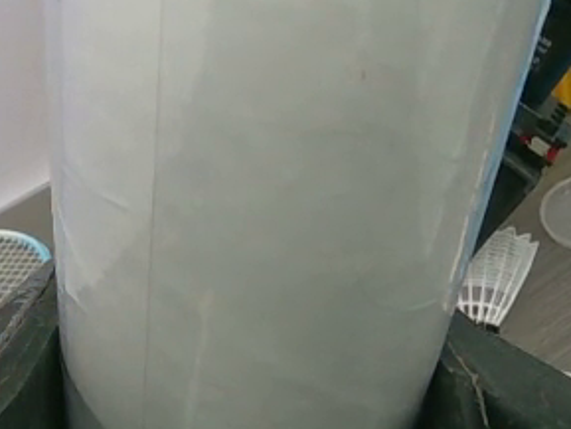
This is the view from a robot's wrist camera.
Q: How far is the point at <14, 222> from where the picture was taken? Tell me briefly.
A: Maybe 27.8 in.
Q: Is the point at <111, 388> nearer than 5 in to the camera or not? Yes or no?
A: yes
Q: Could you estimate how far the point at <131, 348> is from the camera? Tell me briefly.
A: 3.5 in or so.
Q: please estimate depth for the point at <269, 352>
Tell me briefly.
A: About 3.3 in from the camera.
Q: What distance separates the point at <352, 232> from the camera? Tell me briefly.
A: Approximately 3.0 in.
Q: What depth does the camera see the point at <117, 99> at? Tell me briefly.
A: 2.9 in from the camera.
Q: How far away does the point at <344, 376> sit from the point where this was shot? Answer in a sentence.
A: I'd estimate 3.4 in.
